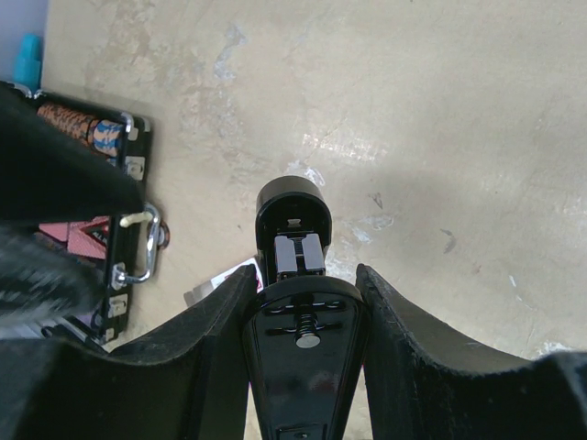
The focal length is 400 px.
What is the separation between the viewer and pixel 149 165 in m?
0.50

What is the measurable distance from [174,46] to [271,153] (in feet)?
0.60

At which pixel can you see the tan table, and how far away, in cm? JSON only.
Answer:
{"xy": [502, 137], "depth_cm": 29.6}

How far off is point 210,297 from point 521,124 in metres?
0.28

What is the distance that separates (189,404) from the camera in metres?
0.07

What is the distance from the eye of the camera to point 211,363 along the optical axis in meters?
0.08

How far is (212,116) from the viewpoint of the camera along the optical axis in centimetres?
44.4

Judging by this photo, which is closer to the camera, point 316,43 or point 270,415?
point 270,415

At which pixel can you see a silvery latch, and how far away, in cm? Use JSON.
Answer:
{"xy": [151, 242], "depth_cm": 49.5}

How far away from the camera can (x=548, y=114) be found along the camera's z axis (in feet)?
0.91

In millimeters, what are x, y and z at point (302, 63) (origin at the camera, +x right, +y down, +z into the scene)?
(9, -149, 381)

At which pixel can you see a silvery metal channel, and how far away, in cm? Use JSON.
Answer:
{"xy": [299, 254], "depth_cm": 12.7}

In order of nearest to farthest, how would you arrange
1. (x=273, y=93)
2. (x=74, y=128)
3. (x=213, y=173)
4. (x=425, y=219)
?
(x=425, y=219), (x=273, y=93), (x=213, y=173), (x=74, y=128)

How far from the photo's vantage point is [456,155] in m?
0.31

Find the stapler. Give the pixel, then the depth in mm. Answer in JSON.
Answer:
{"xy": [293, 207], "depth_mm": 144}

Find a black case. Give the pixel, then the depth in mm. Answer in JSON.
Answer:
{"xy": [139, 147], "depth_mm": 477}

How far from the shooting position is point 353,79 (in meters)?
0.35

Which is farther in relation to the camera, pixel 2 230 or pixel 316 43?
pixel 316 43

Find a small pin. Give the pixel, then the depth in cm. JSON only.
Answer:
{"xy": [307, 339], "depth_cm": 11.0}

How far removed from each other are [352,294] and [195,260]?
0.39m

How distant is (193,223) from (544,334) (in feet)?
1.20

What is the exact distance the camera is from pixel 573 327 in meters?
0.28

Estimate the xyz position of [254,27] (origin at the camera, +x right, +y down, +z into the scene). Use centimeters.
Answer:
(-3.9, -19.4, 40.5)
